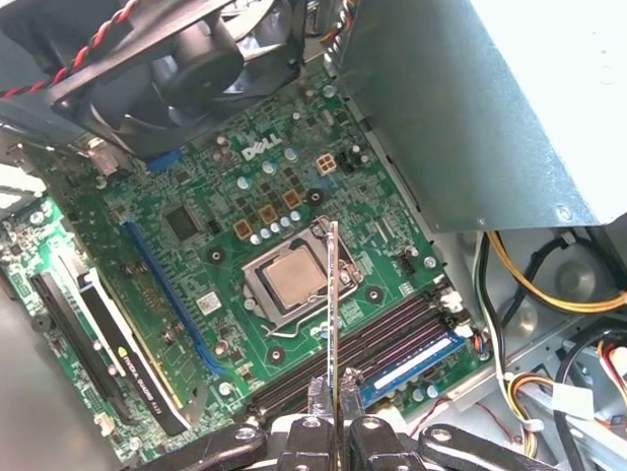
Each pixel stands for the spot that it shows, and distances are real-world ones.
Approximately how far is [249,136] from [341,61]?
0.08 metres

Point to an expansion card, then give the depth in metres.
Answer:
(118, 335), 0.187 metres

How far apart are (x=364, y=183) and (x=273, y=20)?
0.12 m

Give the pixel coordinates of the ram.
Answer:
(332, 294)

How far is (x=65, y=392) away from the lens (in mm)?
247

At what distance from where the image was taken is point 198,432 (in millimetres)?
257

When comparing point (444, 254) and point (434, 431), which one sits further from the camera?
point (444, 254)

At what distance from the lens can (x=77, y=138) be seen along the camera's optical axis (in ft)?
0.71

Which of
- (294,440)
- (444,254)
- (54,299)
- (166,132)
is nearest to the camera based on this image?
(294,440)

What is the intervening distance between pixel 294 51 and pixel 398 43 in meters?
0.05

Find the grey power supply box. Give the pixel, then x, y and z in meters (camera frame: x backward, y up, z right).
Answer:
[512,90], at (-0.133, 0.048, 0.066)

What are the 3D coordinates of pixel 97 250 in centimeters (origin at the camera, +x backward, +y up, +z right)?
(-19.4, -0.7, -10.6)

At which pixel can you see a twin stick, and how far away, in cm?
(416,359), 25.0 cm

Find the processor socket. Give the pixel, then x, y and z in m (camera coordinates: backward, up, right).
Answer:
(290, 281), at (-0.258, -0.030, -0.015)

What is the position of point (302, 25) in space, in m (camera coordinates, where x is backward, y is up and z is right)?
(-0.166, 0.087, -0.004)

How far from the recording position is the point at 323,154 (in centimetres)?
26.6

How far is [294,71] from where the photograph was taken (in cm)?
20.5

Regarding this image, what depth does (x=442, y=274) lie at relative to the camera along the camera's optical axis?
0.27m

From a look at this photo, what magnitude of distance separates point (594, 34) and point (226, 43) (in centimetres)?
12.6

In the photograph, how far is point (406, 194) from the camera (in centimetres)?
27.8

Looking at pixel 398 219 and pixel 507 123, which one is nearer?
pixel 507 123

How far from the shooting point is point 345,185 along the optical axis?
268 millimetres

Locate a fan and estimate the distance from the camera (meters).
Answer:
[189,71], 0.150 meters
